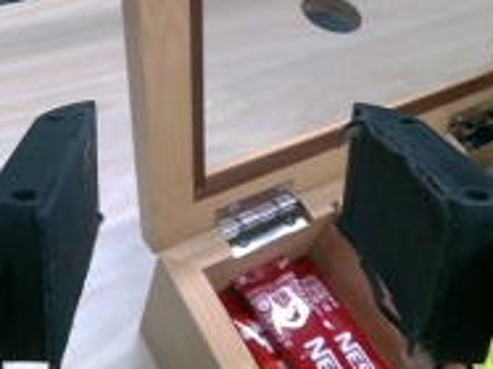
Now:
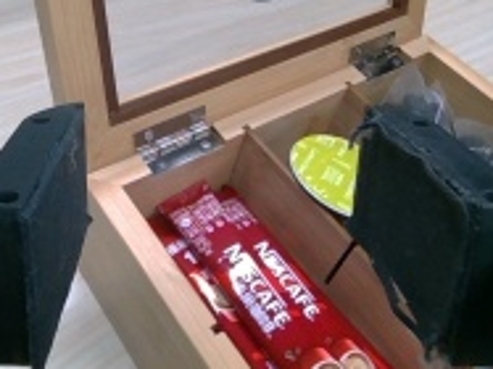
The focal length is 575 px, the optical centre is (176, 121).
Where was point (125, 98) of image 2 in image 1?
[212, 170]
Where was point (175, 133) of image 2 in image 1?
[259, 206]
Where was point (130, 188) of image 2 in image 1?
[210, 270]
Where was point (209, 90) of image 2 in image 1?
[299, 163]
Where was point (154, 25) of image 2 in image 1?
[249, 94]
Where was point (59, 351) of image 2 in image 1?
out of view
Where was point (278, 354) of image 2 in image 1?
out of view
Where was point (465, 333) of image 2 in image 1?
on the gripper
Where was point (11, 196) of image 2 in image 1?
on the gripper
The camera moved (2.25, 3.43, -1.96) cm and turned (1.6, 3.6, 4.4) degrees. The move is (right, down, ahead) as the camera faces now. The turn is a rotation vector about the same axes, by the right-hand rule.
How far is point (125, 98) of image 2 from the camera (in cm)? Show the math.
Match in image 1: (212, 170)
Lens distortion: small
With the camera's turn undone = (212, 170) rotated by (-1.6, -3.6, -4.4) degrees = (180, 185)
Shift in y = 185 - 98 = 87 px
Pixels from centre = 185 - 121 = 64 px
Depth = (focal length × move down - pixels from centre × move ahead) / shift = (575 × 3.43 - 64 × (-1.96)) / 87 = (1972.25 - (-125.44)) / 87 = 2097.69 / 87 = 24.1 cm
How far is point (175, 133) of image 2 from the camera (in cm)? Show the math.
Match in image 1: (259, 206)
Lens distortion: small
With the camera's turn undone = (259, 206) rotated by (-1.6, -3.6, -4.4) degrees = (230, 217)
Shift in y = 217 - 133 = 84 px
Pixels from centre = 217 - 121 = 96 px
Depth = (focal length × move down - pixels from centre × move ahead) / shift = (575 × 3.43 - 96 × (-1.96)) / 84 = (1972.25 - (-188.16)) / 84 = 2160.41 / 84 = 25.7 cm
